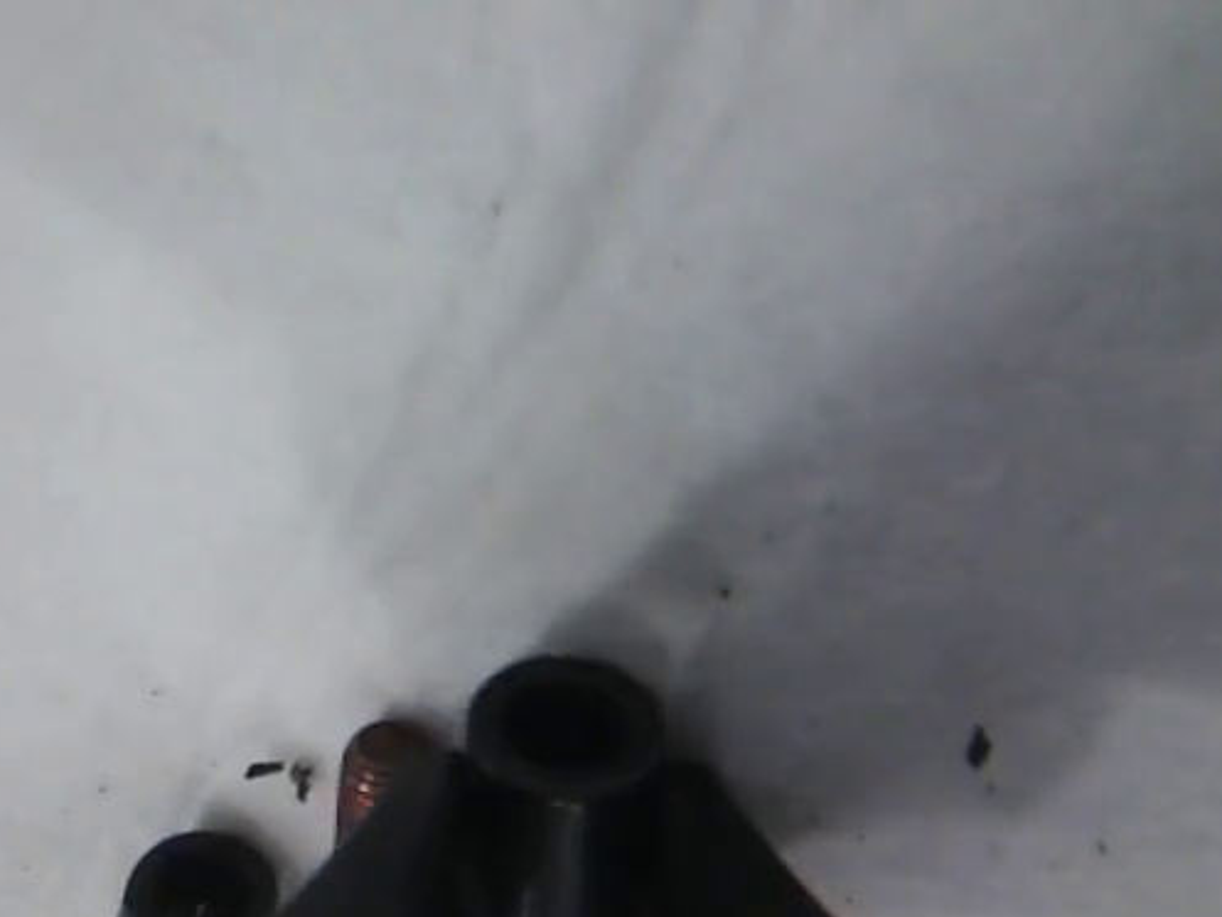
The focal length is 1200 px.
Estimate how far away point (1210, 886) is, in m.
0.101
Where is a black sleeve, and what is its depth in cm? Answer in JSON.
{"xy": [554, 844], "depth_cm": 10.1}
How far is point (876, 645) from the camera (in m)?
0.100
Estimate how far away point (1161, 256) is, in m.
0.076
